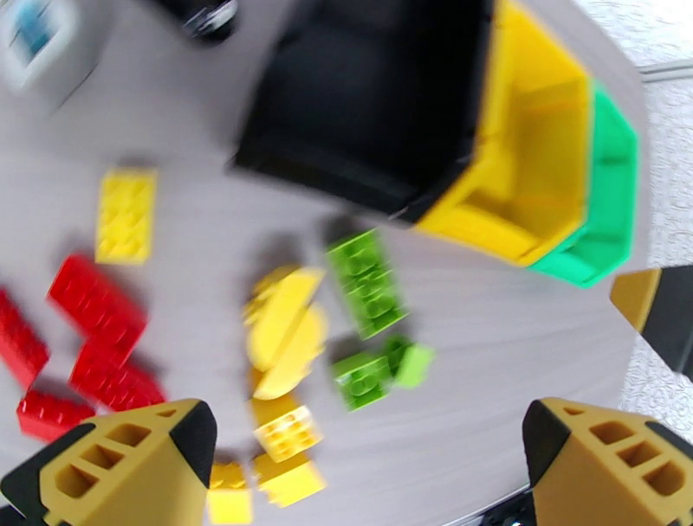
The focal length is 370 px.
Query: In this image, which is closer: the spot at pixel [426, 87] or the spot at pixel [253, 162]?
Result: the spot at pixel [253, 162]
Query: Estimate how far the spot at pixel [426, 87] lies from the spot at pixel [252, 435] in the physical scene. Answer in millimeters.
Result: around 277 mm
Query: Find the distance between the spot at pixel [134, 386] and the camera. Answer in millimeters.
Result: around 172 mm
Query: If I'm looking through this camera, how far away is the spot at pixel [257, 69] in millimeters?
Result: around 207 mm
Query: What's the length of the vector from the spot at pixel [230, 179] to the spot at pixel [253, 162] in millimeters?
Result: around 38 mm
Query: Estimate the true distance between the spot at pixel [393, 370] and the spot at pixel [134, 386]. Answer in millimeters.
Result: around 174 mm
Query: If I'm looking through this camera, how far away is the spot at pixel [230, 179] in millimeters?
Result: around 209 mm
